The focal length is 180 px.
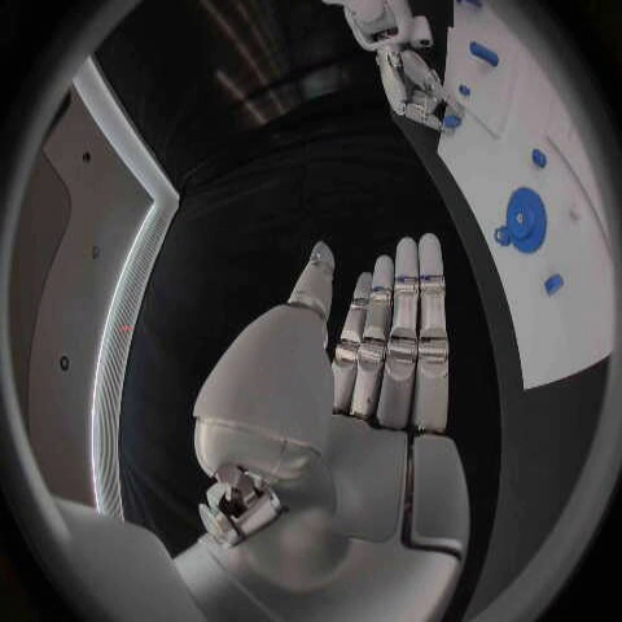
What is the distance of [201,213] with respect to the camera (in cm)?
113.8

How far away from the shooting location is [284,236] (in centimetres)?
86.4

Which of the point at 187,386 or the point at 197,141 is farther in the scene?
the point at 197,141

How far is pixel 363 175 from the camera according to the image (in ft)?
3.01

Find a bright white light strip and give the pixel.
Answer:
(130, 297)

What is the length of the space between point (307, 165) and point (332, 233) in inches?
23.21

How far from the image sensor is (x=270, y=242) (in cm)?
86.8

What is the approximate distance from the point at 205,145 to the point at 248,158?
1.295ft

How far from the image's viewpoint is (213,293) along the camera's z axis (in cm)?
83.2

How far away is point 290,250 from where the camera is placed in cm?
82.3

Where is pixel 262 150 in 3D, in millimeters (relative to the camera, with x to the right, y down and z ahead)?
(-447, -1121, 1267)

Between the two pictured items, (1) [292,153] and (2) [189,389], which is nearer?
(2) [189,389]

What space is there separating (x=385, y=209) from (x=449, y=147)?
0.61 m

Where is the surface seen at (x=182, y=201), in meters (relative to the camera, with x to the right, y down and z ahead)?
(-1.281, -0.855, 1.311)

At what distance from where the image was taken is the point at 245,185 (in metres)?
1.13

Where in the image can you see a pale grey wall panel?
(71, 232)

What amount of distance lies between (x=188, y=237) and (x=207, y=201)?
307 millimetres

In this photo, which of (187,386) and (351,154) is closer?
(187,386)

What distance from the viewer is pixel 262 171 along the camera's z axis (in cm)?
115.6
